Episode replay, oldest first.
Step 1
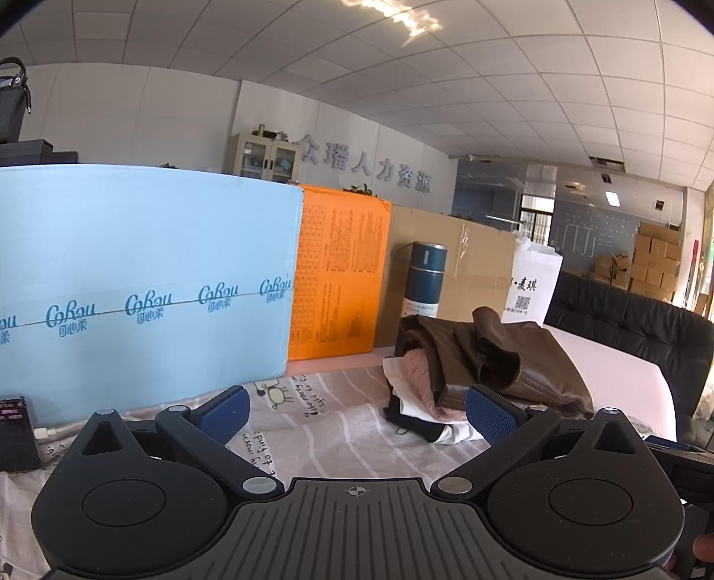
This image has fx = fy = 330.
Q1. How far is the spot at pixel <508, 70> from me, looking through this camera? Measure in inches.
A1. About 88.3 inches.

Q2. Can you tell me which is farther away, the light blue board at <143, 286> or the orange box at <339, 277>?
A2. The orange box is further.

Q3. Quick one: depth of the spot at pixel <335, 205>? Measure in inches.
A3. Depth: 20.2 inches.

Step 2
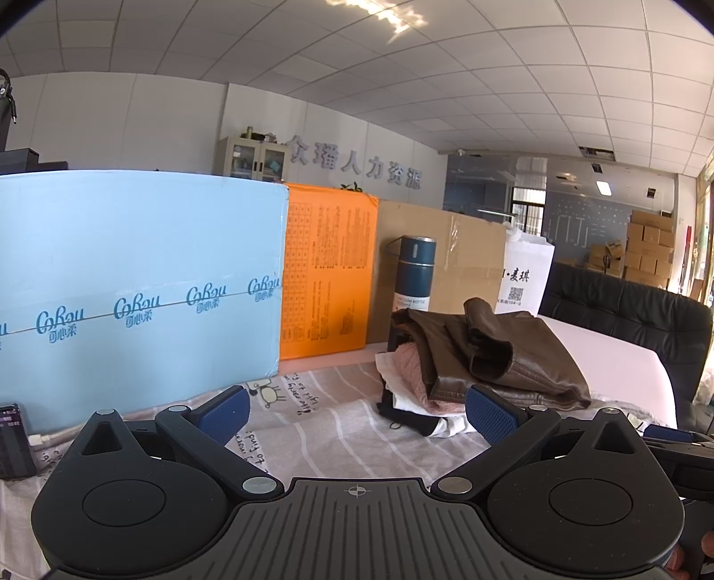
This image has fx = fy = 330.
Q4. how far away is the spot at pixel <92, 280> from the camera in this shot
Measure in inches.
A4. 9.4 inches.

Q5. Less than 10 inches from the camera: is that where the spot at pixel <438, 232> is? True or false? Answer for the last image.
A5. False

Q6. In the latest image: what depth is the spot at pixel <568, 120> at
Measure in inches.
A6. It's about 117.1 inches away.

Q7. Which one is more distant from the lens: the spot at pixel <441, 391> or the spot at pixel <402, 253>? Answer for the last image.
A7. The spot at pixel <402, 253> is deeper.

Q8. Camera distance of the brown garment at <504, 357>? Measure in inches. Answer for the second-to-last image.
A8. Around 13.9 inches.

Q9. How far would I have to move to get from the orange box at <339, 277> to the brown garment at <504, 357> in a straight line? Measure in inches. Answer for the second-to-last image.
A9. It's about 11.9 inches.

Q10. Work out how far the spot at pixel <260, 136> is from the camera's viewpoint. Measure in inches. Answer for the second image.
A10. It's roughly 136.6 inches from the lens.

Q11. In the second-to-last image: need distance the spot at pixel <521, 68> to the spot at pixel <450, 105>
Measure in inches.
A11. approx 56.3 inches

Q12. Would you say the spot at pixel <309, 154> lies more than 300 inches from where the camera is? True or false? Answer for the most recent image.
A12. False

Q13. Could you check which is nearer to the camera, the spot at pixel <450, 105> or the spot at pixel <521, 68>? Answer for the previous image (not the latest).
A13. The spot at pixel <521, 68>.

